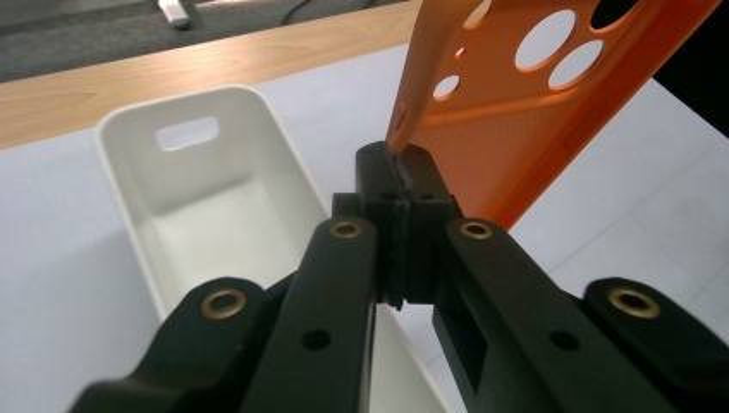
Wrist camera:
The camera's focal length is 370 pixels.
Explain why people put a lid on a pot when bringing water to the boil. A lid traps heat and steam, so the water boils sooner and uses less energy.
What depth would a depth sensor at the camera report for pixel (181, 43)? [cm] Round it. 127
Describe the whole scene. A black two-finger gripper holds an orange case-like object with round cutouts above a white surface. An off-white bin with a handle slot sits to the left, and a wood-toned strip and a grey floor are visible behind it.
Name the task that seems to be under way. Moving a held item, perhaps into a bin
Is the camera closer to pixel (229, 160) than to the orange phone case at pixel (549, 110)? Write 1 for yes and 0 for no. 0
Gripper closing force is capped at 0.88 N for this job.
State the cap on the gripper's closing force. 0.88 N
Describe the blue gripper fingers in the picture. The gripper fingers are not blue; they are black with brass-coloured rings.
